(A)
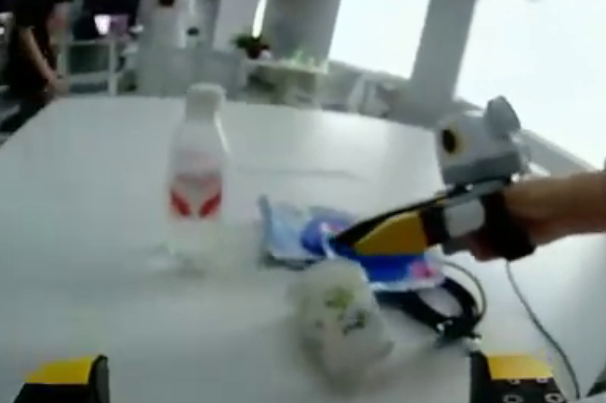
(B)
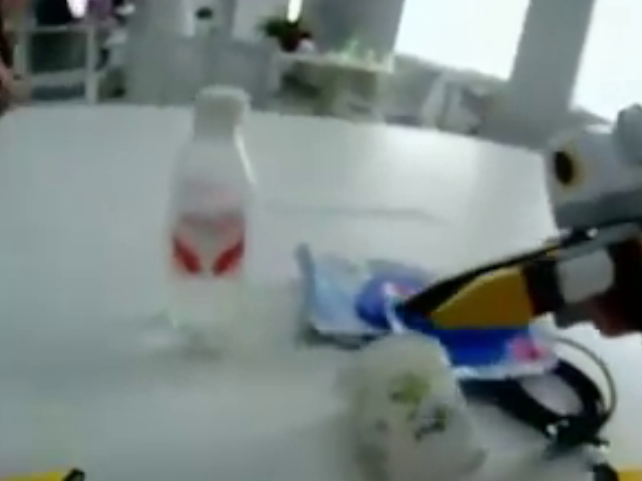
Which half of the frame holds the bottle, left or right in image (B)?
left

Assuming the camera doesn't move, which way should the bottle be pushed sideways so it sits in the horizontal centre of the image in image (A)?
right

